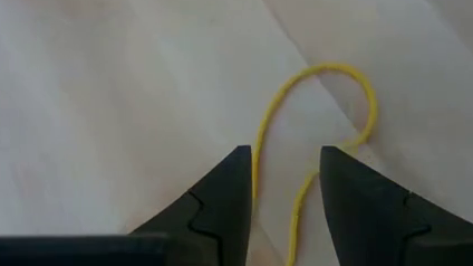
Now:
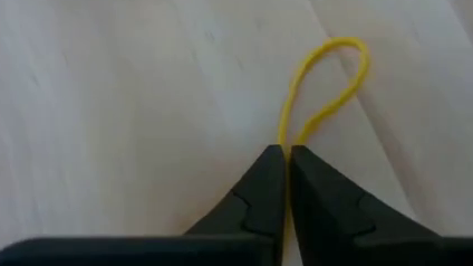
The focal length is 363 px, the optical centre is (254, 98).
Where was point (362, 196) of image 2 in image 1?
on the gripper
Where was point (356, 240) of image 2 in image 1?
on the gripper
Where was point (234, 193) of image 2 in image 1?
on the gripper
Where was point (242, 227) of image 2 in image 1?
on the gripper
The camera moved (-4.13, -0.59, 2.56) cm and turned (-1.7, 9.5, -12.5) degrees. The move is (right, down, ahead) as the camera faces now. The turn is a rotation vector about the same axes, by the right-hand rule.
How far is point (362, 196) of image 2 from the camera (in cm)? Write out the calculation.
In image 1: it moves with the camera, so can't triangulate
Depth ≈ 7.3 cm
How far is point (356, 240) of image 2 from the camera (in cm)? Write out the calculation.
In image 1: it moves with the camera, so can't triangulate
Depth ≈ 5.6 cm
